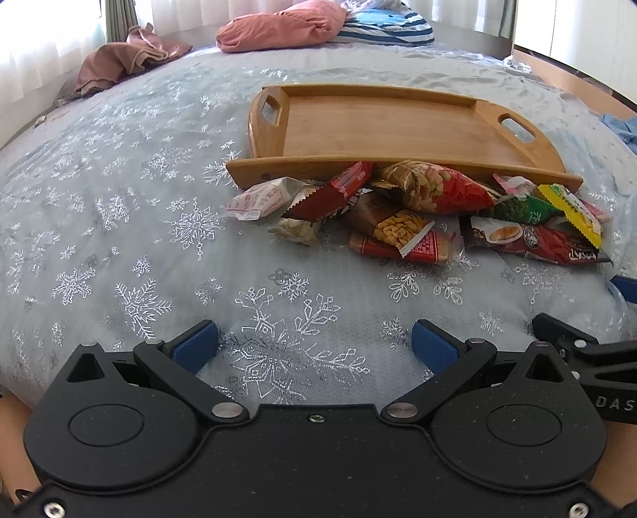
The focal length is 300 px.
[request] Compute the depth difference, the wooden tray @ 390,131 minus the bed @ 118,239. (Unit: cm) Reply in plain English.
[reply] From the camera, the wooden tray @ 390,131 is more distant than the bed @ 118,239 by 11.5 centimeters.
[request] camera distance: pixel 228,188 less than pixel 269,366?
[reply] No.
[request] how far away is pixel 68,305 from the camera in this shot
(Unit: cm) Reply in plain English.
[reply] As far as I can tell, pixel 68,305 is 15.3 centimeters from the camera.
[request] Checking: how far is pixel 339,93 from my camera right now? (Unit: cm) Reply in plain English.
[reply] The distance from the camera to pixel 339,93 is 40.0 centimeters.
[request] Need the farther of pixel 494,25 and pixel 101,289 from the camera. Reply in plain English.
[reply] Between pixel 494,25 and pixel 101,289, the greater distance from the camera belongs to pixel 494,25.
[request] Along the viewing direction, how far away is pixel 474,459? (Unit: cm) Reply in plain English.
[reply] The distance from the camera to pixel 474,459 is 4.1 centimeters.
